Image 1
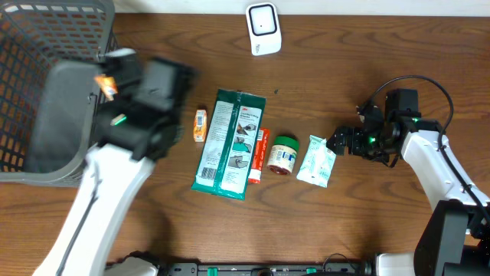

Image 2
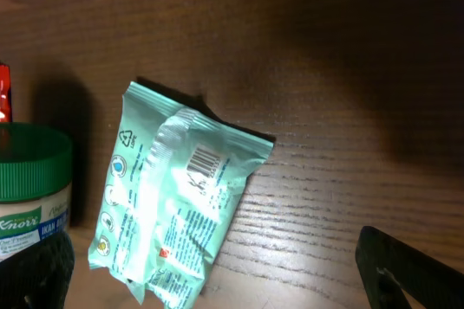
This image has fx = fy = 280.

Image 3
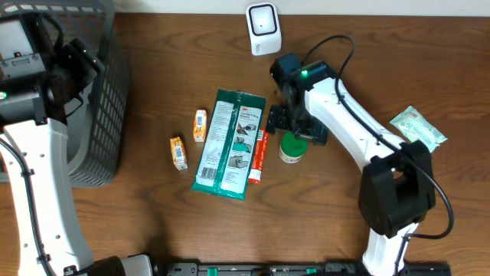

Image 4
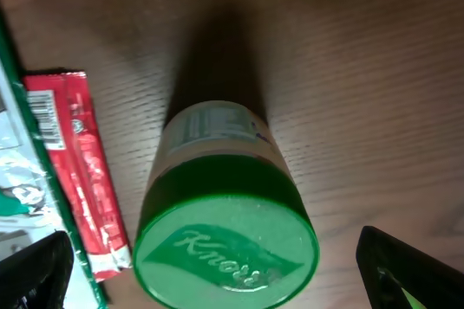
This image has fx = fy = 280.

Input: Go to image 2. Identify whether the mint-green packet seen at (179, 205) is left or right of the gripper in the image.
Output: left
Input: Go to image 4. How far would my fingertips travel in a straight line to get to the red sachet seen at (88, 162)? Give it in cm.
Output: 10.6 cm
